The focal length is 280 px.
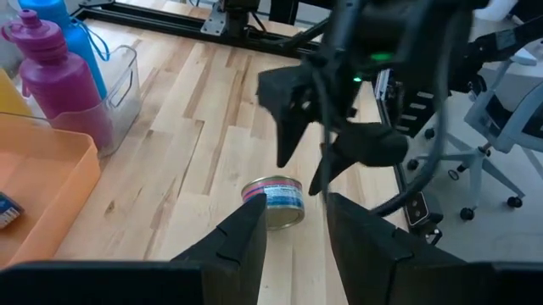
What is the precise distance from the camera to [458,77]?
0.718 metres

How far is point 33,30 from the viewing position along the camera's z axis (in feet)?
0.987

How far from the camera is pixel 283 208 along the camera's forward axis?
341 mm

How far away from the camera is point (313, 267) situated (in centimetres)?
37.2

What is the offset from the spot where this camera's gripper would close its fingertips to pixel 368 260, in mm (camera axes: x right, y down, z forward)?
(15, 9, -38)

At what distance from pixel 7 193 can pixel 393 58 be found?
1.619 ft

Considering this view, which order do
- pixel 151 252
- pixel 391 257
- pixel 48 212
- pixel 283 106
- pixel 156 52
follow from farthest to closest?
pixel 156 52
pixel 151 252
pixel 48 212
pixel 283 106
pixel 391 257

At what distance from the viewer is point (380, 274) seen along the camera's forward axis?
6.6cm

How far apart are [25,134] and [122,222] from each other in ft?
0.585

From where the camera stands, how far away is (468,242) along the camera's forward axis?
141.8 centimetres

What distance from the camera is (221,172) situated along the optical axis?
446mm

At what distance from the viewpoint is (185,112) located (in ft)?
1.702

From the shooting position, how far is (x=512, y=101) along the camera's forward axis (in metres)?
1.181

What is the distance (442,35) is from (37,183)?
1.649 ft

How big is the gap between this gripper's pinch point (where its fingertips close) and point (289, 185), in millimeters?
245

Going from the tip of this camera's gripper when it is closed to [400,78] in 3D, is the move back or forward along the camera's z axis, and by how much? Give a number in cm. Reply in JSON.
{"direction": "forward", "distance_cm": 10.6}

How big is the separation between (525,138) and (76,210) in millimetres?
1592

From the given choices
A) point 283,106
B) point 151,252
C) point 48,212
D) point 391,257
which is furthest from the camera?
point 151,252

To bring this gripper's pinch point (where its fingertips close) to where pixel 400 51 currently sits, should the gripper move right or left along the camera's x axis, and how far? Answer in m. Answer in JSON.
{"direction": "right", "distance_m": 0.084}

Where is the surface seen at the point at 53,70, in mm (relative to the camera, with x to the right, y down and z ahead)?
(-264, -101, 326)

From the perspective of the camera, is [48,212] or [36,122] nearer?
[48,212]

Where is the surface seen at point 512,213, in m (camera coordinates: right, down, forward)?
(1.386, 0.343, 1.582)

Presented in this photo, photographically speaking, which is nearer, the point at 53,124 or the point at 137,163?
the point at 53,124

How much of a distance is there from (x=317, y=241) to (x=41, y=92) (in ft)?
1.336

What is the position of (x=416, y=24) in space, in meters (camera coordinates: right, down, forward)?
(0.099, -0.091, 0.189)

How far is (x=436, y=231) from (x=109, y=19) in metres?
0.825

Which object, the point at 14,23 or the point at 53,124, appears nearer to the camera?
the point at 14,23
